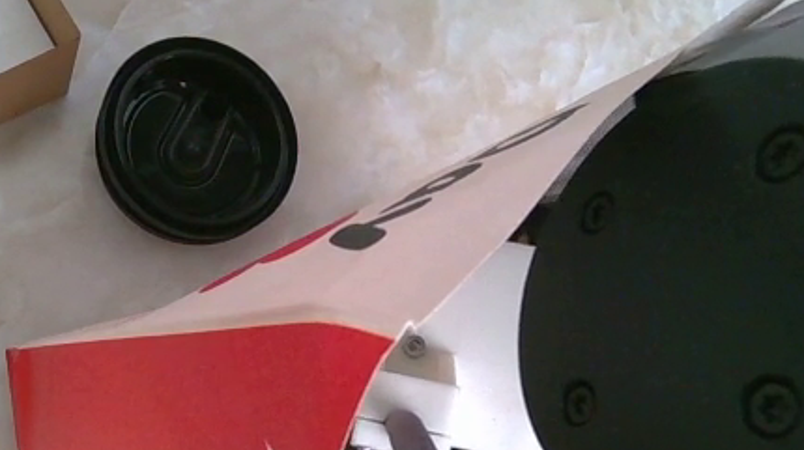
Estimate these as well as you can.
**Roughly how far is the cardboard box at (25,70) from the black lid at (195,122) in the actual scene? Round it.**
3 inches.

**Across, is the black lid at (195,122) bigger than 1 inch?**
Yes.

**Which one is closer up, the black lid at (195,122) or the cardboard box at (25,70)?**
The cardboard box.

